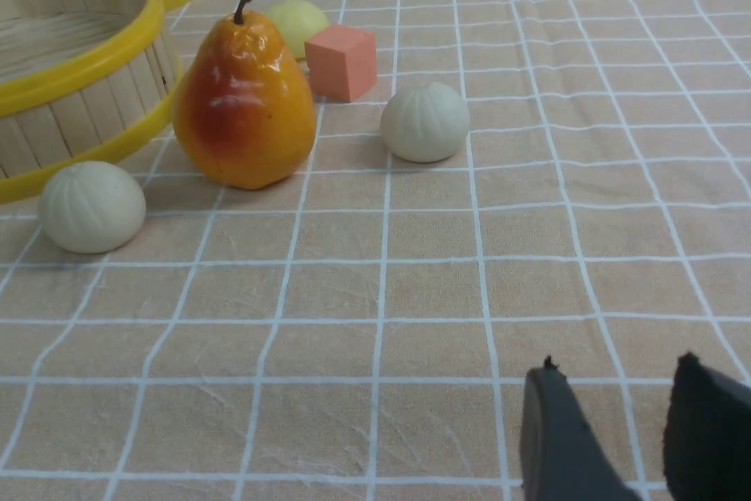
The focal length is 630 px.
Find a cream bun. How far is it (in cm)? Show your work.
Position in the image: (425, 121)
Edges: (381, 135), (469, 113)
Span in the image = sqrt((469 - 381)^2 + (135 - 113)^2) = 91 px
Physical span: about 5.0 cm
Depth = focal length * physical span / span in the image = 630 * 5.0 / 91 = 34.6 cm
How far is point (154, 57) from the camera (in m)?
0.40
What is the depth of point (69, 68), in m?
0.35
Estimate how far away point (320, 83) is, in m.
0.43
